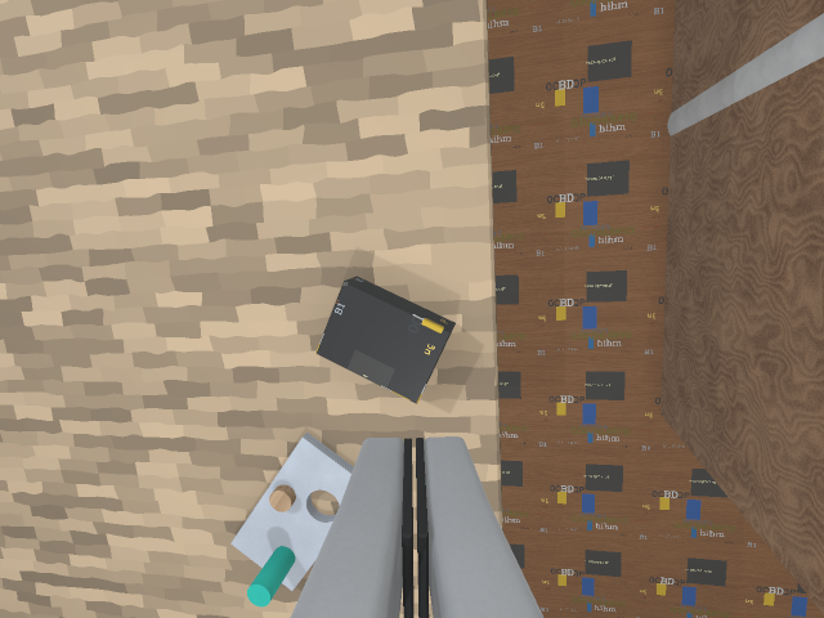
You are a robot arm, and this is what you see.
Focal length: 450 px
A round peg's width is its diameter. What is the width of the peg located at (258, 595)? 2 cm
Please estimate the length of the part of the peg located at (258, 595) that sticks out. 4 cm
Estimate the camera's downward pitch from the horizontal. 74 degrees
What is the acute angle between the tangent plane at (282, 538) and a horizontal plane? 0 degrees
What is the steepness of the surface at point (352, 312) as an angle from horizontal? 0 degrees
